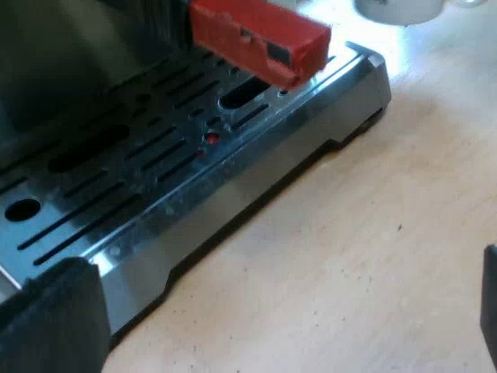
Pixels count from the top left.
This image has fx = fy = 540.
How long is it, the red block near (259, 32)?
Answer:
50 millimetres
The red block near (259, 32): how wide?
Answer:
24 millimetres
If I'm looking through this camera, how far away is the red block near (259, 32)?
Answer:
167 millimetres
